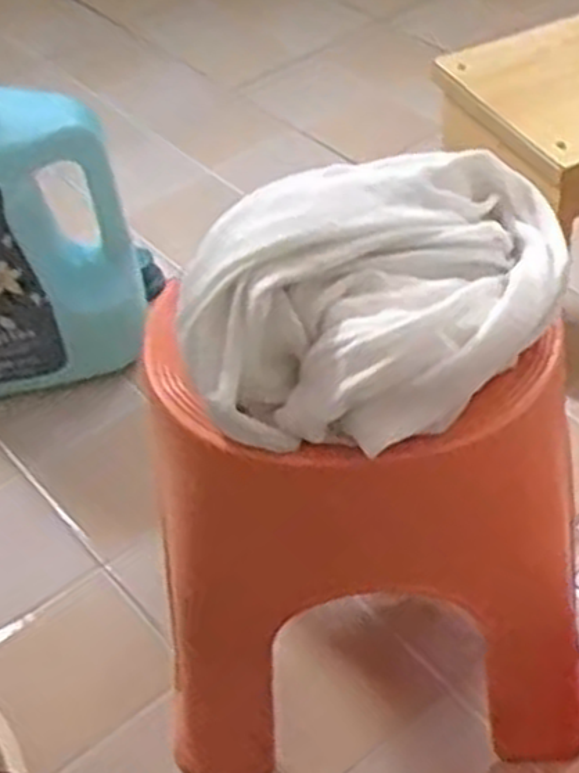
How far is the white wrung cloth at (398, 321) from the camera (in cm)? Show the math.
Edges: (177, 304), (559, 304)
Real span ≈ 22.5 cm
Span in the image = 559 - 177 = 382 px
Focal length ≈ 1060 px
Distance from the camera = focal length * real span / span in the image = 1060 * 22.5 / 382 = 62.4 cm
